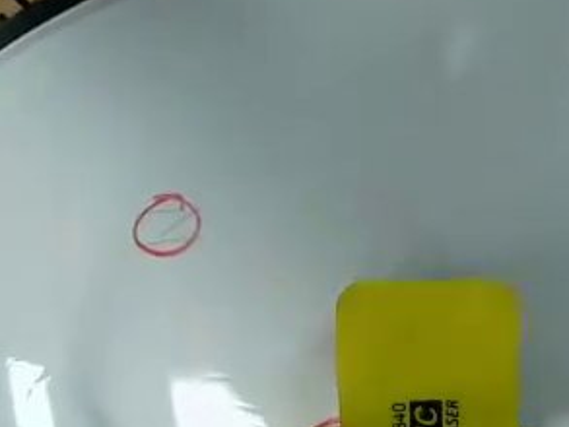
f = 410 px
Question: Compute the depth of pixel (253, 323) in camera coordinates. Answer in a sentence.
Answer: Pixel (253, 323) appears at a camera distance of 14.7 centimeters.

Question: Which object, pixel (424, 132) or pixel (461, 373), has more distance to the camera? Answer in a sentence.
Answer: Out of pixel (424, 132) and pixel (461, 373), the one further from the camera is pixel (424, 132).

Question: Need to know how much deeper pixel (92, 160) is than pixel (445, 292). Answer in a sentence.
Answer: With pixel (445, 292) set to zero depth, pixel (92, 160) sits at 9.9 centimeters.

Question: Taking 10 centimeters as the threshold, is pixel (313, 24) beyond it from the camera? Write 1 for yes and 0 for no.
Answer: 1

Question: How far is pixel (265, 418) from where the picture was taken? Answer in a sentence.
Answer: Pixel (265, 418) is at a depth of 13.8 centimeters.

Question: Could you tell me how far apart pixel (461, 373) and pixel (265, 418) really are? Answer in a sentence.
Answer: Pixel (461, 373) and pixel (265, 418) are 8.2 centimeters apart.

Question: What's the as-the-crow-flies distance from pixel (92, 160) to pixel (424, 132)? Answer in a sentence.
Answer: A straight line from pixel (92, 160) to pixel (424, 132) would be 15.8 centimeters long.

